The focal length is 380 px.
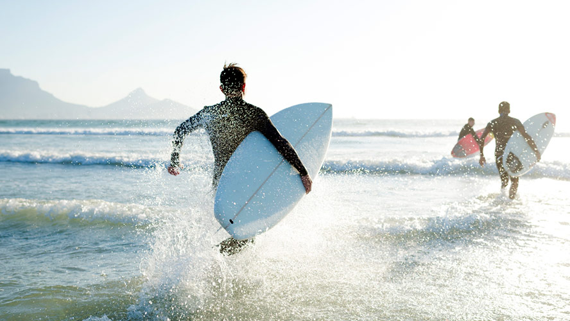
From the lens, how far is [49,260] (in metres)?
3.91

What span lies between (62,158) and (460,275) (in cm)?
1374

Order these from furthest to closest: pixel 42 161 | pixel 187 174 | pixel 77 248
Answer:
pixel 42 161, pixel 187 174, pixel 77 248

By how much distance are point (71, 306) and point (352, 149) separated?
50.2ft

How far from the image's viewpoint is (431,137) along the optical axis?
1053 inches

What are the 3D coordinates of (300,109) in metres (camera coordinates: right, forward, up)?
(0.17, 4.19, 0.56)

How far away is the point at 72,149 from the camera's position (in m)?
16.9

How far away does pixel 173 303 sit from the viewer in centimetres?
290

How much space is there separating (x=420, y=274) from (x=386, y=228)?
1414mm

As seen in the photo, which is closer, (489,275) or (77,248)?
(489,275)

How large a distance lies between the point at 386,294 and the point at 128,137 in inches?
958

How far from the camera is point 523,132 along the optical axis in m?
6.96

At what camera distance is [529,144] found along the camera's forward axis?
6984 millimetres

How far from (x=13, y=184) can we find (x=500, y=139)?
33.0 feet

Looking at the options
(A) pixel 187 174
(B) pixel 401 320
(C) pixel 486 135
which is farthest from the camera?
(A) pixel 187 174

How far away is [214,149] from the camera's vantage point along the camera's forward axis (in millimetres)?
3342

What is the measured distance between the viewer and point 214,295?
303 cm

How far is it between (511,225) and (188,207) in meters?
4.15

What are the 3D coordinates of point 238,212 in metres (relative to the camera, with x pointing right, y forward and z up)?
(-0.37, 2.99, -0.41)

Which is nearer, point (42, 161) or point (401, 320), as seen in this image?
point (401, 320)

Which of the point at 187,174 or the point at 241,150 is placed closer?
the point at 241,150

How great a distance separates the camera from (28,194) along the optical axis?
7.02 m

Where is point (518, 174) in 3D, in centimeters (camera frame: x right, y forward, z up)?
(421, 686, -25)
